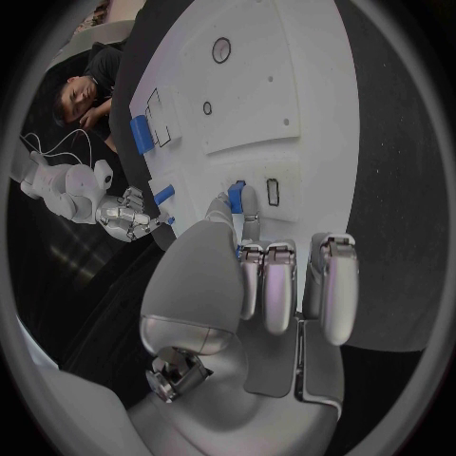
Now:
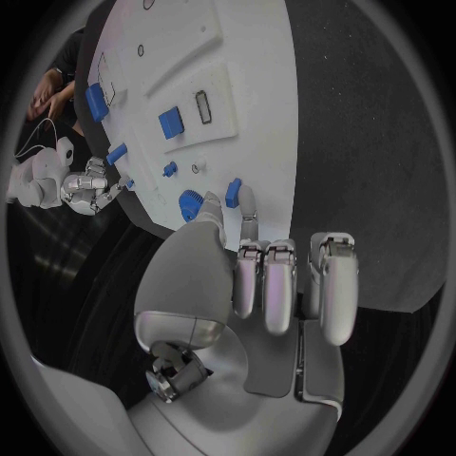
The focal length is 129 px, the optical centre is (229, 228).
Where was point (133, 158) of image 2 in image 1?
[179, 201]
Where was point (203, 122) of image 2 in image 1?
[270, 203]
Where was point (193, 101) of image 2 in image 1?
[263, 183]
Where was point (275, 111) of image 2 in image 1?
[332, 210]
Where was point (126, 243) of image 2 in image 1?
[147, 261]
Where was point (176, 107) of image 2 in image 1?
[244, 182]
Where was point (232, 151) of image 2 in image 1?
[289, 229]
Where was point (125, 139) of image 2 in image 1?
[173, 181]
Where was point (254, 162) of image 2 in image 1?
[306, 242]
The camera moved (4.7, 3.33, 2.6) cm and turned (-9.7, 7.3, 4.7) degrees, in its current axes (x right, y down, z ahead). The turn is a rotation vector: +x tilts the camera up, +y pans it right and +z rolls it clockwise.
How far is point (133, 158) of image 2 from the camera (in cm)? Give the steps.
Match in image 1: (179, 201)
Lens distortion: too large to triangulate
Estimated depth ≈ 17.6 cm
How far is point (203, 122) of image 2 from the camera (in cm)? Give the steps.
Match in image 1: (270, 203)
Lens distortion: too large to triangulate
Estimated depth ≈ 10.2 cm
